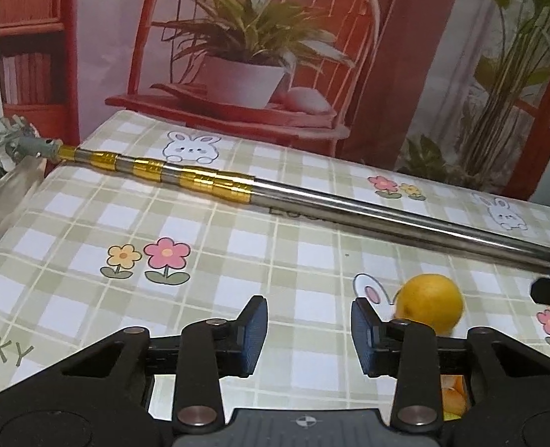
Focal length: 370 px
Compare the depth of the point at 316,33 and the tablecloth near 265,239. Which is farther?
Answer:
the point at 316,33
Compare the depth of the point at 388,200 and the point at 323,424. Which is farther?
Answer:
the point at 388,200
Compare the depth of the point at 324,50 and the point at 140,323. Which is farther?
Answer:
the point at 324,50
Need depth of the point at 245,41 from the camera. Use cm.
Answer:
approximately 53.6 cm
